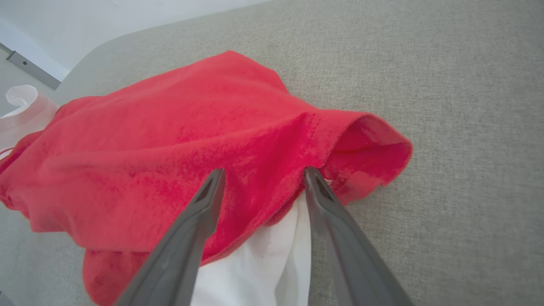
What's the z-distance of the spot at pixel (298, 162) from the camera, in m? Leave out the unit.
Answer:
0.117
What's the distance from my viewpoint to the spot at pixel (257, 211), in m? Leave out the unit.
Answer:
0.122
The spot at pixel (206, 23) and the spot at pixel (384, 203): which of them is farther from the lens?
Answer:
spot at pixel (206, 23)
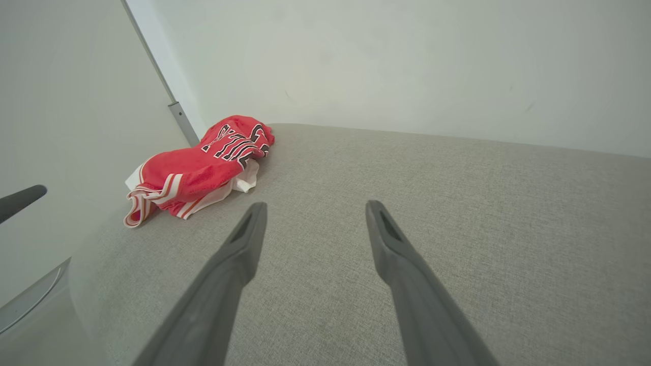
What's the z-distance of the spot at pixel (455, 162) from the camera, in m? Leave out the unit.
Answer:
0.309
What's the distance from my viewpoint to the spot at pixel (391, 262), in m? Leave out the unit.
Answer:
0.081
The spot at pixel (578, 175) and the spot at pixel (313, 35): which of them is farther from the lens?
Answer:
spot at pixel (313, 35)
